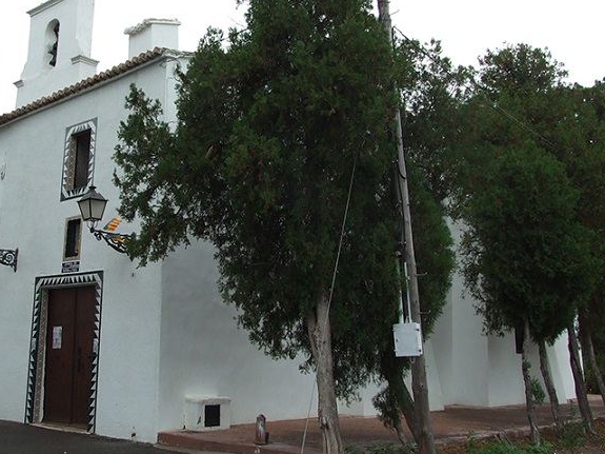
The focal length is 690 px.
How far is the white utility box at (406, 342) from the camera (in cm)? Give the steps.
Endpoints: (408, 322), (408, 357)
Real size ≈ 33.2 cm
Size in pixels = 357 − 322 = 35 px
Depth = focal length × real size / size in pixels = 690 × 33.2 / 35 = 654.5 cm
